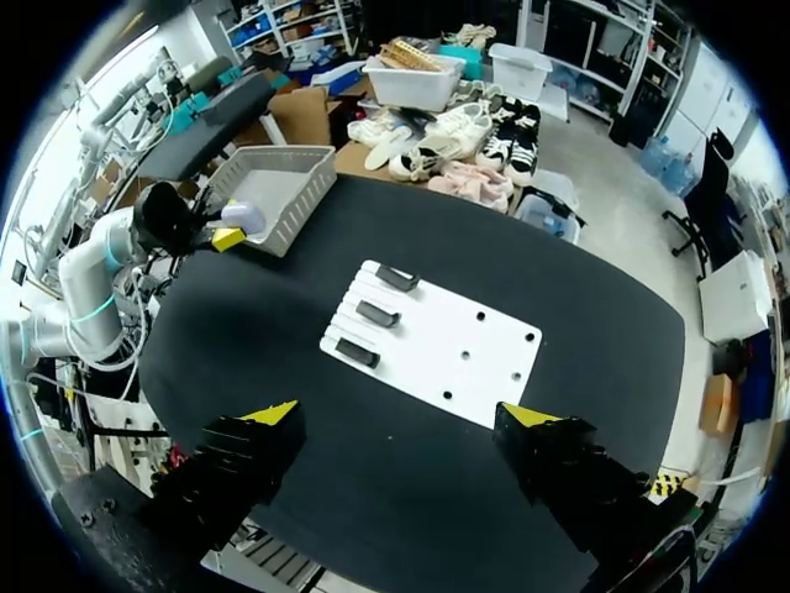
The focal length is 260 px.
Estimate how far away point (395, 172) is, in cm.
75.5
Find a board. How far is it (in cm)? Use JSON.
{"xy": [475, 358], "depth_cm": 34.7}
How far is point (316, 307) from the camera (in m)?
0.41
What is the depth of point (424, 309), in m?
0.38
